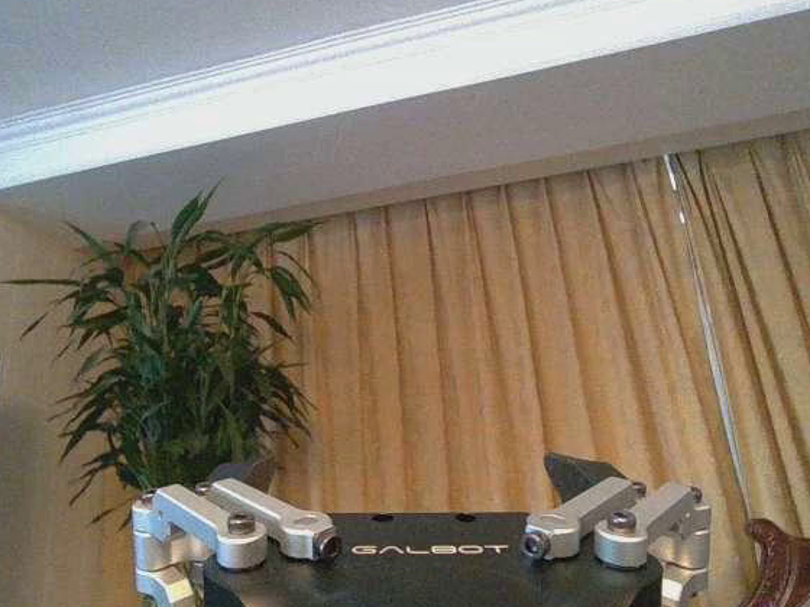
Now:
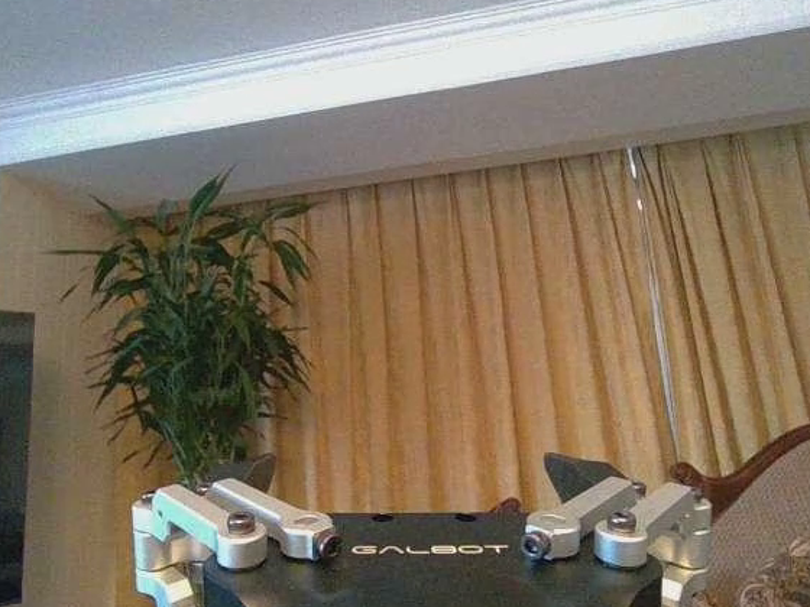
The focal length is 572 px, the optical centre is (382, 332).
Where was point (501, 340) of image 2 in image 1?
[529, 373]
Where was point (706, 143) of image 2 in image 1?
[754, 146]
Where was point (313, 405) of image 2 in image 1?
[318, 452]
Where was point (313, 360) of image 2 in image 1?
[318, 401]
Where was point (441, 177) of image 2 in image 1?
[457, 195]
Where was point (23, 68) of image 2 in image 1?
out of view
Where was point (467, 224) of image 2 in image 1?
[487, 246]
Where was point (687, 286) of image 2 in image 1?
[744, 306]
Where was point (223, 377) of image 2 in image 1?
[207, 422]
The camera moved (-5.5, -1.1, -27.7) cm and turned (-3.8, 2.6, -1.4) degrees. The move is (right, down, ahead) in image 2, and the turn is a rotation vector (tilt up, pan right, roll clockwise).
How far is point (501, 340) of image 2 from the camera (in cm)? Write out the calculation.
In image 1: (529, 373)
Lens distortion: small
Without the rotation = (529, 373) rotated by (3.8, -2.6, 1.4) degrees = (501, 338)
Parallax in y = 338 - 340 = -2 px, too small to triangulate
Estimated depth: about 250.5 cm
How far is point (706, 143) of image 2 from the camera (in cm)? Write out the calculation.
In image 1: (754, 146)
Lens distortion: small
Without the rotation = (754, 146) rotated by (3.8, -2.6, 1.4) degrees = (731, 118)
Parallax in x = 731 - 706 = 25 px
Pixels from centre = 731 - 382 = 349 px
Depth = (focal length * move right - pixels from centre * move ahead) / parallax = (572 * (-5.5) - 349 * (-27.7)) / 25 = (-3146 - (-9667.3)) / 25 = 6521.3 / 25 = 260.9 cm
